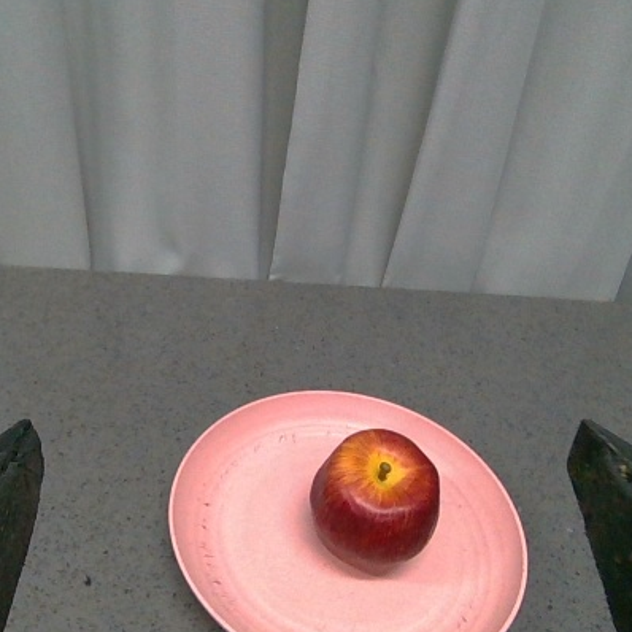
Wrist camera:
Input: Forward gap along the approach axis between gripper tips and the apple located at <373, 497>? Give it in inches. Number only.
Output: 7.4
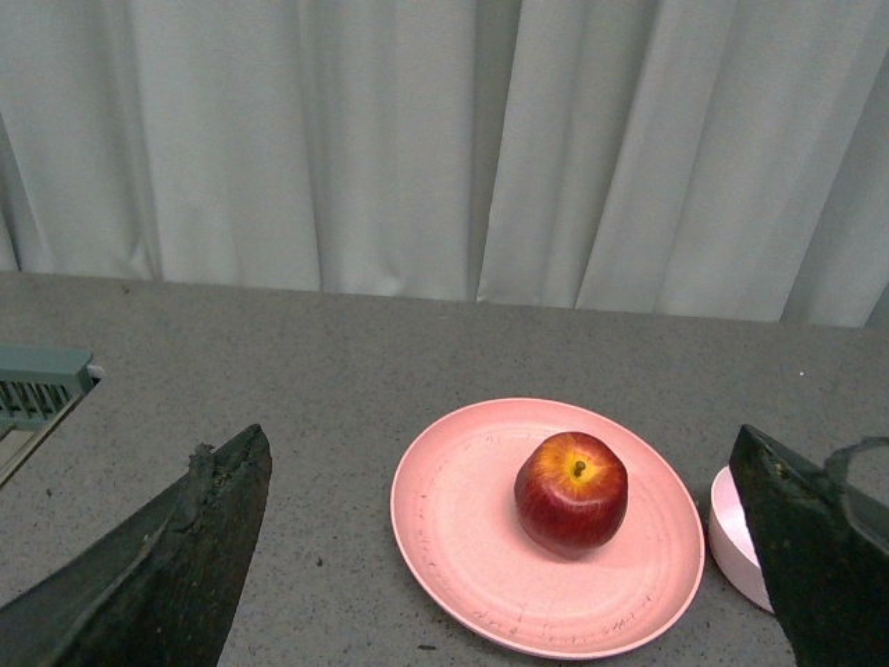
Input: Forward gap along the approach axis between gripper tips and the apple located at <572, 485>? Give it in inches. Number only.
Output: 7.5
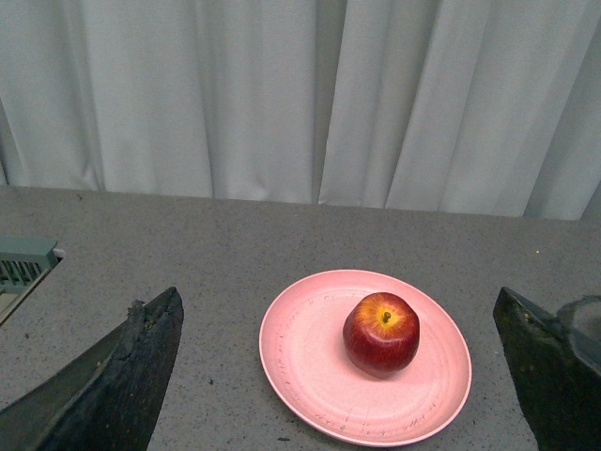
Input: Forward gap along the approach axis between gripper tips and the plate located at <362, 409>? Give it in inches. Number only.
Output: 6.0
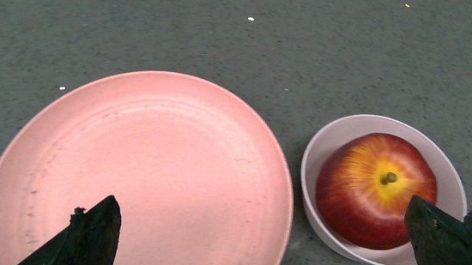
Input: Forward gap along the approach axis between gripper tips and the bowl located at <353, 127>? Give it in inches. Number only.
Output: 6.7
